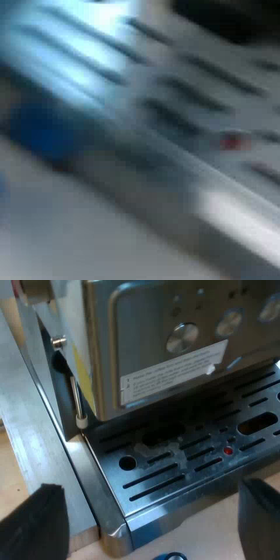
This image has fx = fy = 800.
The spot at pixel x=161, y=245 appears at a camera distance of thirty-eight centimetres.
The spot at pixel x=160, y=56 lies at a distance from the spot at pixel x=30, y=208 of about ten centimetres.
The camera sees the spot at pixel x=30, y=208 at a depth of forty centimetres.
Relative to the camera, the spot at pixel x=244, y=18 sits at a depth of thirty-nine centimetres.
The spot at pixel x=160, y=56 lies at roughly thirty-eight centimetres from the camera.
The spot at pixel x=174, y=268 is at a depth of thirty-seven centimetres.
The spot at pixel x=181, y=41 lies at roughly thirty-eight centimetres from the camera.
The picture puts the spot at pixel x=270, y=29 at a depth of thirty-eight centimetres.
